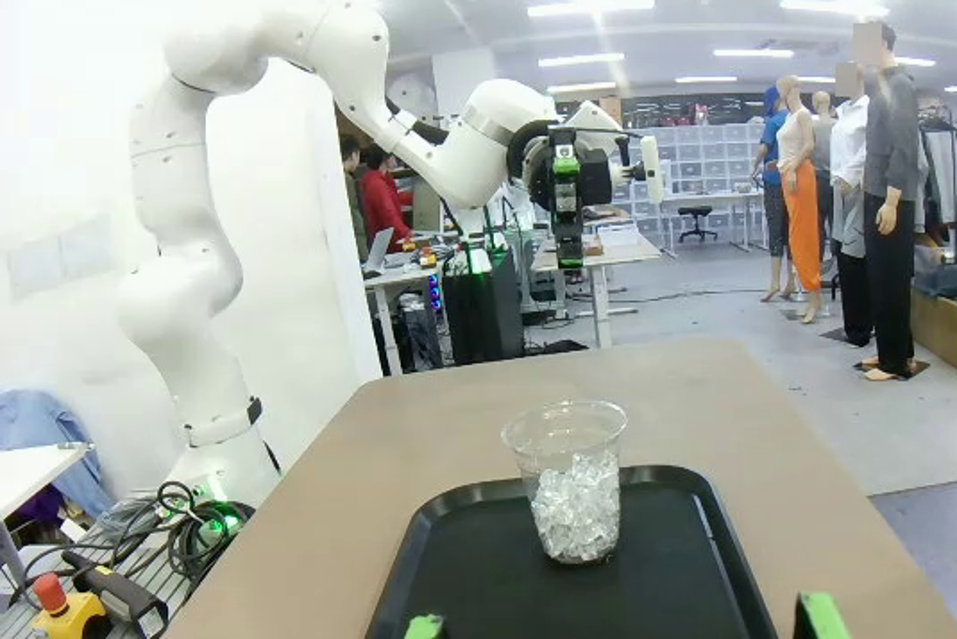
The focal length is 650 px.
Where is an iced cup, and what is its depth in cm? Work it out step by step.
Pixel: (578, 489)
Endpoints: (565, 401), (565, 562)
Size in pixels = 562 − 401 = 161 px
Actual size ≈ 11.6 cm
Depth = focal length × actual size ÷ size in pixels = 650 × 11.6 ÷ 161 = 46.8 cm
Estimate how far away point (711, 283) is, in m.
5.34
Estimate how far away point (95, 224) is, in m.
1.78
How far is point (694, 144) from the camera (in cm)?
537.7
